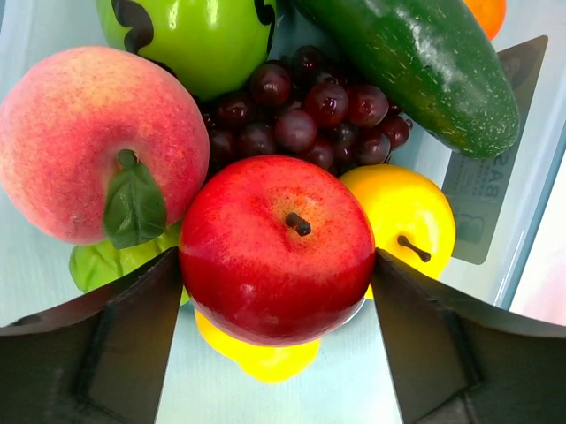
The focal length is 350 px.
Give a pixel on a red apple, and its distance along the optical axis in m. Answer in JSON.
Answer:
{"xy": [276, 248], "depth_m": 0.116}

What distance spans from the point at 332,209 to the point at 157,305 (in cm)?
7.0

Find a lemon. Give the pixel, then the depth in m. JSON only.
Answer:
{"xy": [407, 213], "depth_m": 0.175}

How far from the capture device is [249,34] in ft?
0.504

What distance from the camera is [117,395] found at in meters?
0.087

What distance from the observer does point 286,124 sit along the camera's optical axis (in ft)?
0.534

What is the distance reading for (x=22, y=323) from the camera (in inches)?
2.83

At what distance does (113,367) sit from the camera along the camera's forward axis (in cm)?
8.4

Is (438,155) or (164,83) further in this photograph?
(438,155)

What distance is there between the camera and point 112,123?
11.0cm

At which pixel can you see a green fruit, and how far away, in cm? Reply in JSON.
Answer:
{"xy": [195, 40], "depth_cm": 14.3}

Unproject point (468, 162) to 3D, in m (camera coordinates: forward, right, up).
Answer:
(0.205, 0.110, 0.031)

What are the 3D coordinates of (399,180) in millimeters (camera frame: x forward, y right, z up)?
(178, 59, 18)

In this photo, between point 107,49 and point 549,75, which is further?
point 549,75

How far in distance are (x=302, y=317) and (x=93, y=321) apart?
0.212 feet

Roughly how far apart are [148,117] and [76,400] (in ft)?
0.277

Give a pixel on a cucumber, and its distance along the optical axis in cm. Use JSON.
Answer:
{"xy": [416, 71], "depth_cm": 15.0}

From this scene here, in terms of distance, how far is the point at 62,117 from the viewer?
104 mm

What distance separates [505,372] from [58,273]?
249mm

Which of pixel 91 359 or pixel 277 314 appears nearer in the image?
pixel 91 359

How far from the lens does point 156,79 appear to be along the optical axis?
0.393 feet
